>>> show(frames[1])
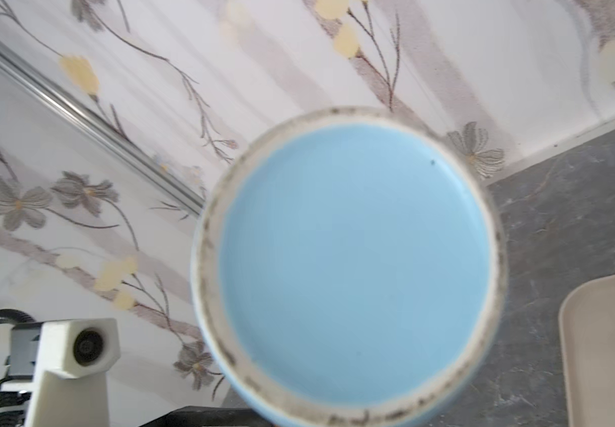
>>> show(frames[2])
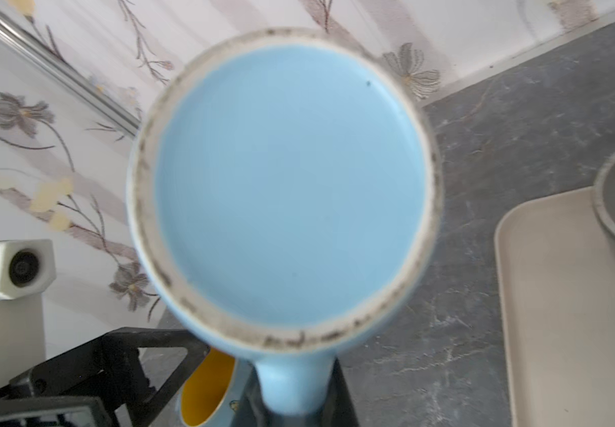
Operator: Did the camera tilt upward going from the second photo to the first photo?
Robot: Yes
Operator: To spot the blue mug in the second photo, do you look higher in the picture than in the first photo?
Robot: Yes
